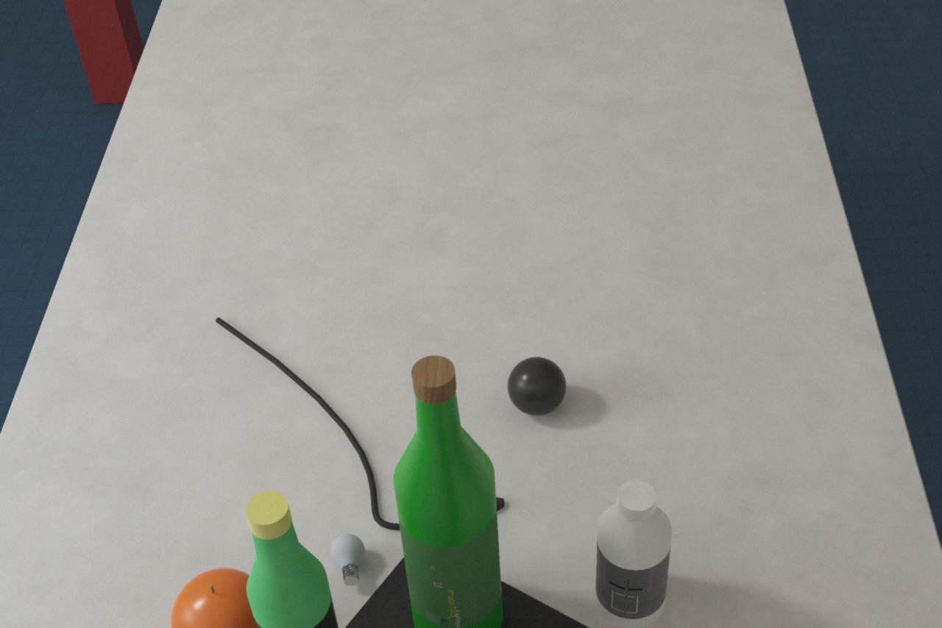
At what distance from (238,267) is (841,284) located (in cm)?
65.2

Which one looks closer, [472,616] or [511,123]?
[472,616]

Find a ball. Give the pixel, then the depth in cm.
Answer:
[536, 386], 120.7 cm

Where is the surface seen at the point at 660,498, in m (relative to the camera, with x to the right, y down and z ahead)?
(0.172, 0.168, 1.168)

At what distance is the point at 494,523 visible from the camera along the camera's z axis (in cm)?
98.1

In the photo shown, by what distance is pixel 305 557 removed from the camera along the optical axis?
36.76 inches

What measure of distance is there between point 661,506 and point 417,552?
0.925 feet

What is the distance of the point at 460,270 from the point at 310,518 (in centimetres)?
35.5

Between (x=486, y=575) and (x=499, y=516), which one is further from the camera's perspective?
(x=499, y=516)

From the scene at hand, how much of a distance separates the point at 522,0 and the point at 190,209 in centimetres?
58.9

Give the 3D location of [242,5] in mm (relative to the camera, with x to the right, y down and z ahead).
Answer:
(-324, -437, 1825)

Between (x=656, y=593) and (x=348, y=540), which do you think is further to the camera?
(x=348, y=540)

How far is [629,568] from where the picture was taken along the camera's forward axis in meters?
1.014

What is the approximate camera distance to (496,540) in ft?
3.279

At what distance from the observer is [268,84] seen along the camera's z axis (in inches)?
66.12

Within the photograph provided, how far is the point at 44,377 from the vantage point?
131.7 centimetres

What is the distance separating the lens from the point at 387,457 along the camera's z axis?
3.997 feet

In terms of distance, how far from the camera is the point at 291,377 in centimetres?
129.4
